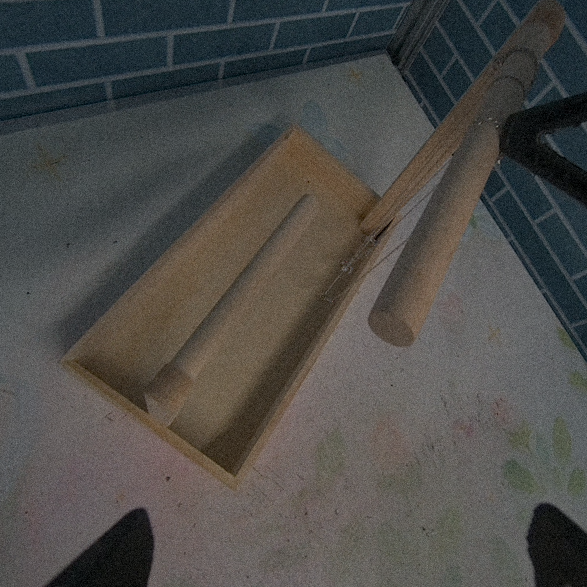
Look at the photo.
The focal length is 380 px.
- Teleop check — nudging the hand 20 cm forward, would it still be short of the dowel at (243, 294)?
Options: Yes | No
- No
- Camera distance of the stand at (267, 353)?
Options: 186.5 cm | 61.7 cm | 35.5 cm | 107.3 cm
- 35.5 cm
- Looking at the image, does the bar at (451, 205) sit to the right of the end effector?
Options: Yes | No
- Yes
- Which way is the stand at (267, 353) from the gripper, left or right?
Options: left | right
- left
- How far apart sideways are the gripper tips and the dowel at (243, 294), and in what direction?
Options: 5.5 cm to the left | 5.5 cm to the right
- 5.5 cm to the left
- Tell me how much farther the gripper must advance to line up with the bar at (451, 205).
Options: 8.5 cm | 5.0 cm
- 8.5 cm
